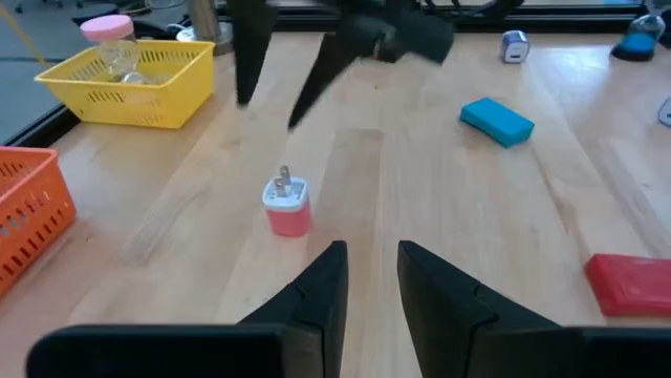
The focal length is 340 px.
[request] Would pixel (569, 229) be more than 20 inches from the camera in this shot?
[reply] No
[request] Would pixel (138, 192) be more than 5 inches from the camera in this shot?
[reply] Yes
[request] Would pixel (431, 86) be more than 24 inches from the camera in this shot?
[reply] No
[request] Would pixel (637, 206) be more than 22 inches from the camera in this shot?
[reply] No
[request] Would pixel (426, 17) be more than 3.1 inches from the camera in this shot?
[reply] Yes
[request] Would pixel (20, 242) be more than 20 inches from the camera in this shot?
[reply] No
